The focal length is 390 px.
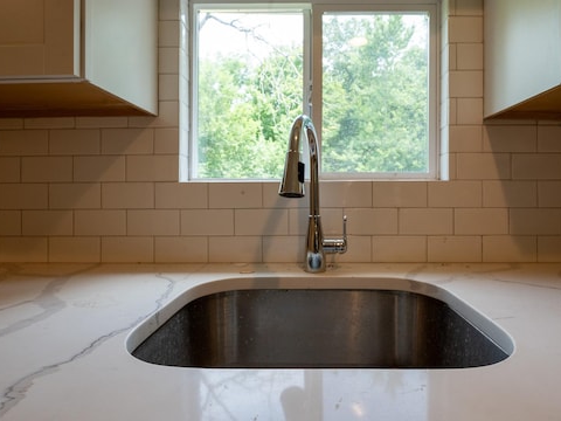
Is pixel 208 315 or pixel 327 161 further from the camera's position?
pixel 327 161

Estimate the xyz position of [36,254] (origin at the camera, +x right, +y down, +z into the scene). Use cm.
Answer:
(-75, 14, 125)

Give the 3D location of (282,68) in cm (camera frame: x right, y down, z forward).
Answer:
(1, -48, 131)

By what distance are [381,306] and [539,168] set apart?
0.66 metres

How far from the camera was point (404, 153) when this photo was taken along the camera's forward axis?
49.9 inches

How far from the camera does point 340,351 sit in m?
1.00

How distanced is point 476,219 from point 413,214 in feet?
0.63

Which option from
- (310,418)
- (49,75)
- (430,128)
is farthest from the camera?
(430,128)

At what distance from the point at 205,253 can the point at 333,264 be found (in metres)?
0.40

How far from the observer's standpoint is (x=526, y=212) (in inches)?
44.9

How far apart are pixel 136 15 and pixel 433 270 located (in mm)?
1075

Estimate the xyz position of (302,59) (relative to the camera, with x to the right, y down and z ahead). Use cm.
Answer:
(7, -51, 130)

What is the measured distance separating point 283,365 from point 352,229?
44 cm

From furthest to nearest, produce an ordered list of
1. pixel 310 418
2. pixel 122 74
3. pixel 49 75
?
pixel 122 74 > pixel 49 75 > pixel 310 418

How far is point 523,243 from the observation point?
3.75 feet

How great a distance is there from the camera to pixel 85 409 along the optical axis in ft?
1.32

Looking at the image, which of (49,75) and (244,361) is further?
(244,361)

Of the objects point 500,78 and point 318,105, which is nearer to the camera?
point 500,78

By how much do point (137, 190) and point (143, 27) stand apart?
468 millimetres

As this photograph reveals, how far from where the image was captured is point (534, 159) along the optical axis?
1.14 meters

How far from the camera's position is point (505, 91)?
3.29 ft

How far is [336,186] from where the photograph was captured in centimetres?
118

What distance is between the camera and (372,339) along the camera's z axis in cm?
101
